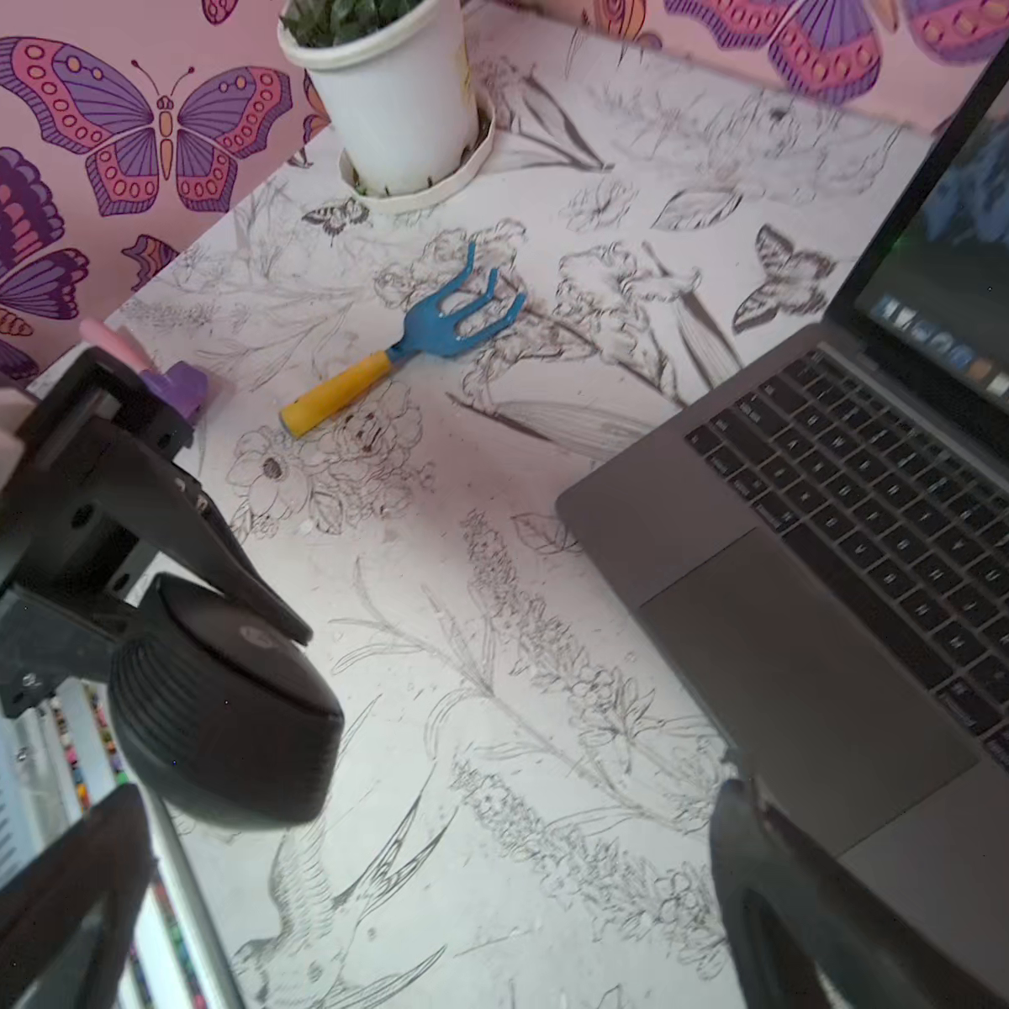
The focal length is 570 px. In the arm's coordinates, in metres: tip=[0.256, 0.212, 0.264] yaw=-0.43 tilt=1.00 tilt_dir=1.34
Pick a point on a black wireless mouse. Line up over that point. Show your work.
Black wireless mouse: pixel (236, 726)
Going straight down, the gripper lands at: (565, 830)
Offset right in the image ≈ -0.044 m
Offset up in the image ≈ 0.016 m
Image right, in the arm's axes = (cos(yaw), sin(yaw)) = (cos(-0.43), sin(-0.43)) = (0.909, -0.417)
Image up, in the arm's axes = (-sin(yaw), cos(yaw)) = (0.417, 0.909)
Move = offset right × image right + offset up × image up = -0.044 × (0.909, -0.417) + 0.016 × (0.417, 0.909) = (-0.033, 0.033) m
Target = tip + move = (0.256, 0.212) + (-0.033, 0.033) = (0.223, 0.245) m
Length of the move = √((-0.033)² + 0.033²) = 0.047 m
Already lined up (within 0.02 m)? 0.047 ≥ 0.02, so no
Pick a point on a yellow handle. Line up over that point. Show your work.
Yellow handle: pixel (343, 393)
Going straight down, the gripper lands at: (565, 830)
Offset right in the image ≈ -0.146 m
Offset up in the image ≈ 0.296 m
Image right, in the arm's axes = (cos(yaw), sin(yaw)) = (cos(-0.43), sin(-0.43)) = (0.909, -0.417)
Image up, in the arm's axes = (-sin(yaw), cos(yaw)) = (0.417, 0.909)
Move = offset right × image right + offset up × image up = -0.146 × (0.909, -0.417) + 0.296 × (0.417, 0.909) = (-0.009, 0.330) m
Target = tip + move = (0.256, 0.212) + (-0.009, 0.330) = (0.247, 0.542) m
Length of the move = √((-0.009)² + 0.330²) = 0.330 m
Already lined up (within 0.02 m)? 0.330 ≥ 0.02, so no
